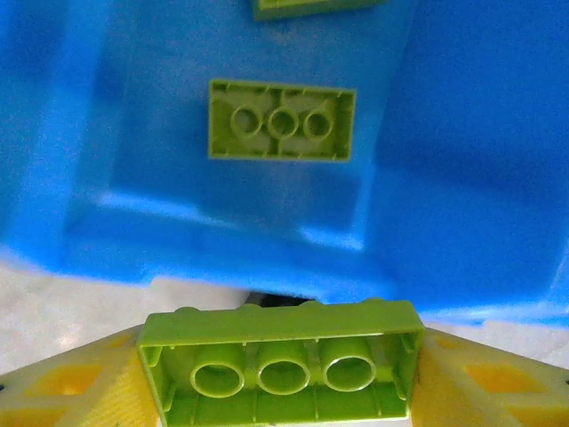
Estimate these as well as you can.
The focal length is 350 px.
[INFO] the point at <210, 28> observed depth (mm): 156
[INFO] the point at <483, 254> observed depth (mm): 121
[INFO] the point at <531, 361> observed depth (mm): 69
[INFO] the point at <155, 93> observed depth (mm): 157
[INFO] the point at <353, 392> observed depth (mm): 89
[INFO] the point at <37, 396> observed depth (mm): 61
